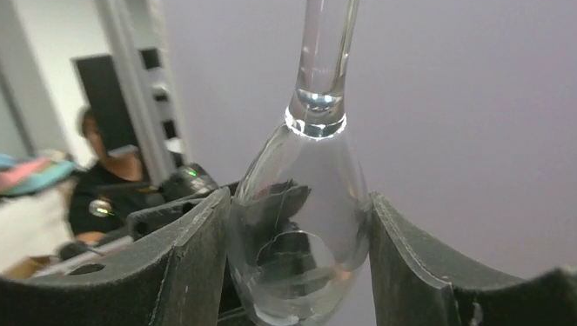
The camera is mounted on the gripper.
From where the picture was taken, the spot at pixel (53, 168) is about 121.5 inches away.
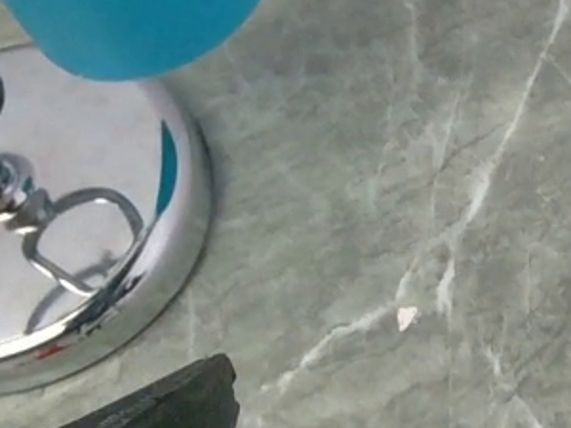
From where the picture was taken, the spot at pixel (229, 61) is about 14.8 inches away.
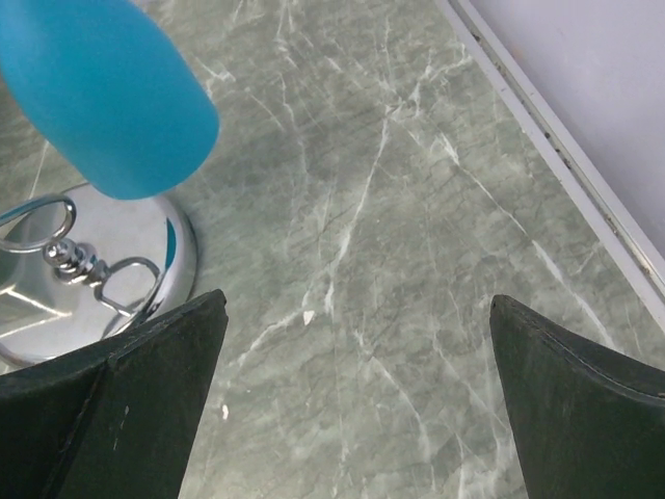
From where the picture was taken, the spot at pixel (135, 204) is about 13.2 inches away.
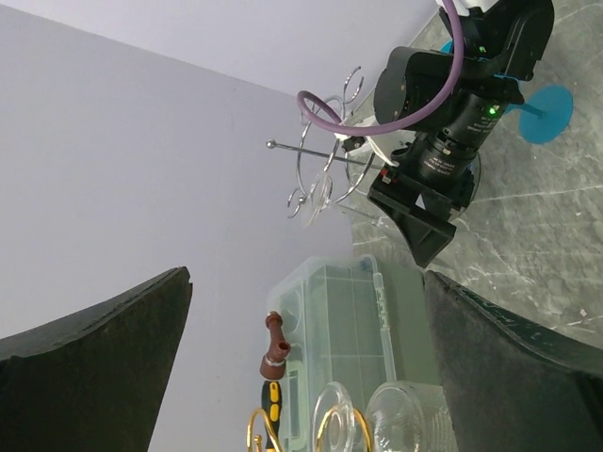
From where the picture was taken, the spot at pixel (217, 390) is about 26.6 inches away.
